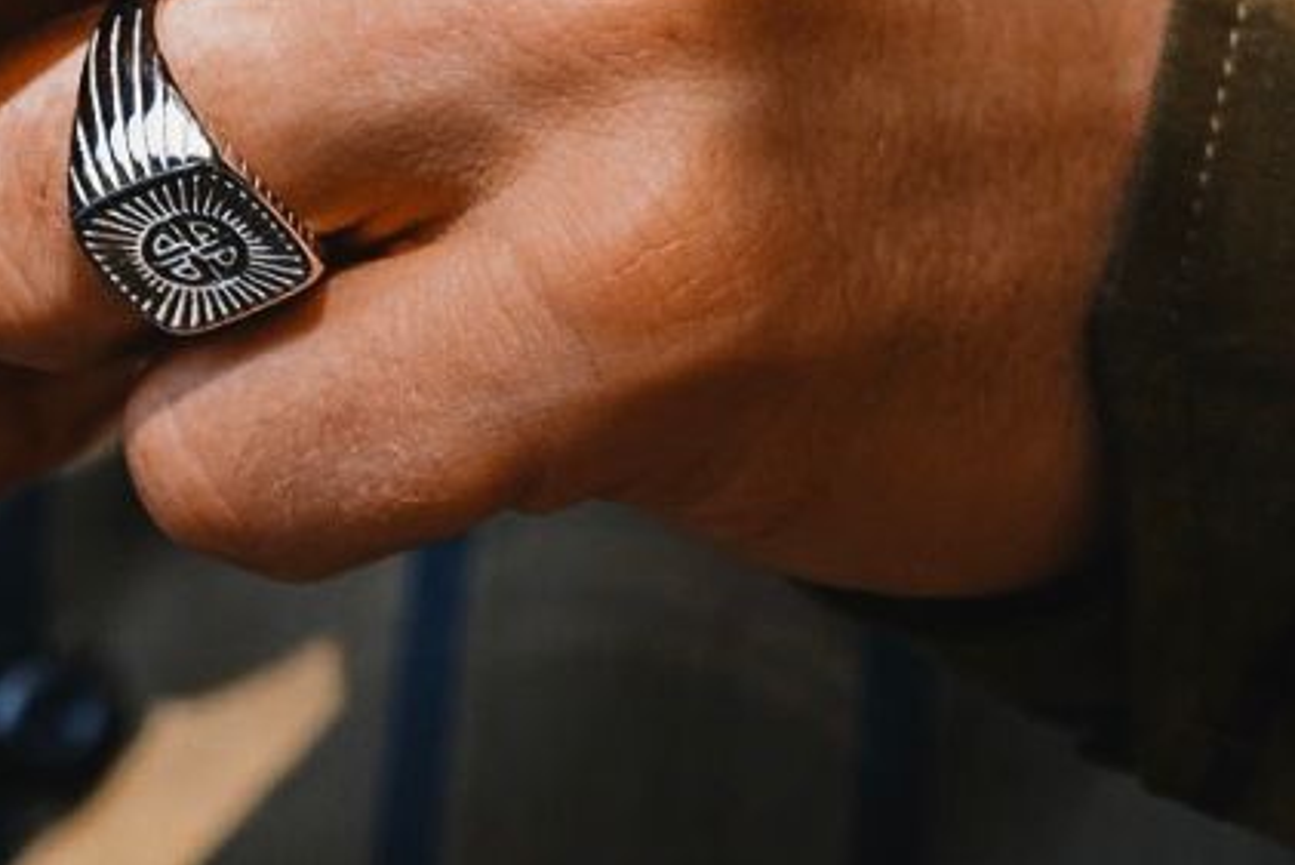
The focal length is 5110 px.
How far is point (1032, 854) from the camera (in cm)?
46.6
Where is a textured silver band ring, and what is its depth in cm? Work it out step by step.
Pixel: (170, 192)
Endpoints: (90, 32), (241, 321)
Apparent size = √((241 - 90)² + (321 - 32)²) = 326 px
Real size ≈ 2.3 cm
Distance = focal length × real size / apparent size = 5110 × 2.3 / 326 = 36.1 cm
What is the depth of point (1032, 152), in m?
0.39
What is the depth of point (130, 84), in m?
0.36
